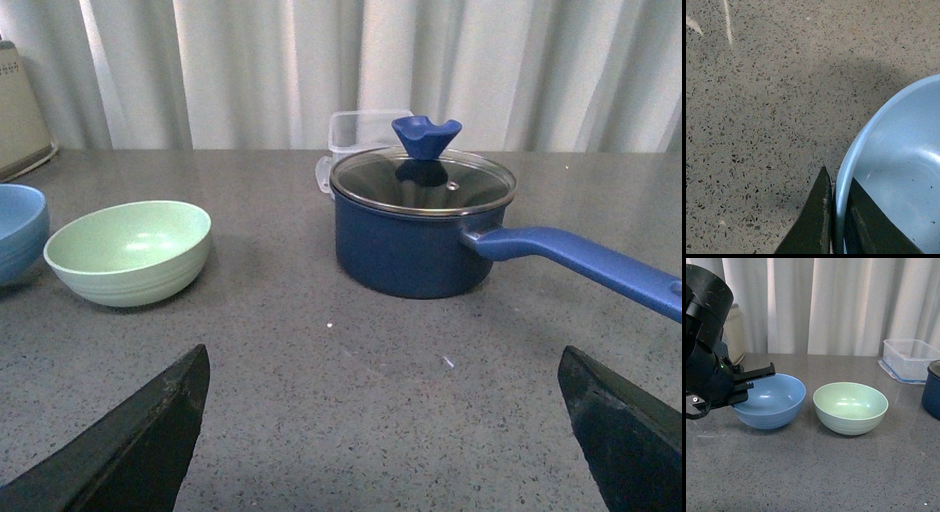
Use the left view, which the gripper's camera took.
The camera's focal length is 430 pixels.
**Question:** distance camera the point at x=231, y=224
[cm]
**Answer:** 51.6 centimetres

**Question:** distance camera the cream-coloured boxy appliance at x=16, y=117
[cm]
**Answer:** 66.4 centimetres

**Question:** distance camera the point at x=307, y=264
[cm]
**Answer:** 43.6 centimetres

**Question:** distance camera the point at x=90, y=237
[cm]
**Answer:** 40.2 centimetres

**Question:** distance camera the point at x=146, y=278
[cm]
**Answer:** 33.4 centimetres

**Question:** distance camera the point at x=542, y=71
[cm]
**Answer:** 73.6 centimetres

